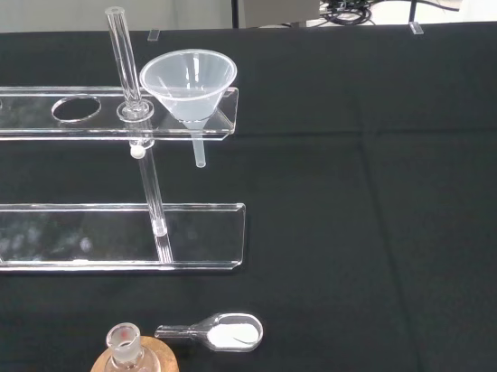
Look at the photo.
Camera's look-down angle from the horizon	43°
